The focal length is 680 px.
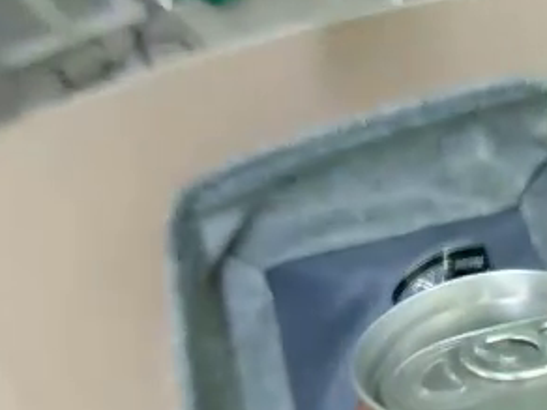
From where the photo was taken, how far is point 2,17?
76.23 inches

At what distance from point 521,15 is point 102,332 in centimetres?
34.6

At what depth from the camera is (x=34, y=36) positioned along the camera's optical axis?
1864 millimetres

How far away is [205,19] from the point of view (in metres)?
1.576

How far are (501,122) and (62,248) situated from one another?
302 mm

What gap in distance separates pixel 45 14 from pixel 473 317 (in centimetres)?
179.3

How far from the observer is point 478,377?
4.37 inches

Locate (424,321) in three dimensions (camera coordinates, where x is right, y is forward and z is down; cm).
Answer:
(2.9, 12.7, 2.2)

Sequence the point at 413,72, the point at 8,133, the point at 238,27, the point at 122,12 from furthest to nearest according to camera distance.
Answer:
the point at 122,12
the point at 238,27
the point at 8,133
the point at 413,72

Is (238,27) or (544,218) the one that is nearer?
(544,218)

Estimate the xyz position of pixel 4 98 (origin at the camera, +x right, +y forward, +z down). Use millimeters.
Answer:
(-766, 1822, -314)

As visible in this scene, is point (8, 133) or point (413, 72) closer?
point (413, 72)

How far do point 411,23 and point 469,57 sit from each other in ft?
0.158

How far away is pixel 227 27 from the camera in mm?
1541

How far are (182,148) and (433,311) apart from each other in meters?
0.352

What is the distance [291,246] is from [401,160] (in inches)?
3.36

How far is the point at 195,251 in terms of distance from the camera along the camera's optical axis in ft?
1.242

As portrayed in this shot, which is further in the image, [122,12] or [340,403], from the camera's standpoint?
[122,12]

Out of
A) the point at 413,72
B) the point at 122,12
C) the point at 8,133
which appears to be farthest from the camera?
the point at 122,12

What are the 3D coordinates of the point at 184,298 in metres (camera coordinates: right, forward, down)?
(-0.047, 0.351, 0.048)

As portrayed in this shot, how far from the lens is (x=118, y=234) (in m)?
0.454

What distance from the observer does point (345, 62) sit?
1.469ft

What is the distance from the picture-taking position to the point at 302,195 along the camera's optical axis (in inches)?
15.35
